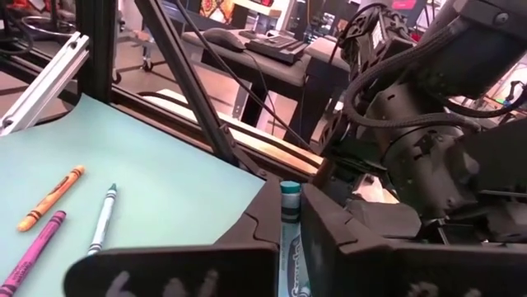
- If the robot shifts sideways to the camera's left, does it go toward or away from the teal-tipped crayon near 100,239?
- toward
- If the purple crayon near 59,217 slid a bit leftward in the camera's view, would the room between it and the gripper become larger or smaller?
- larger
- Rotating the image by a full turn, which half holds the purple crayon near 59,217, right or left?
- left
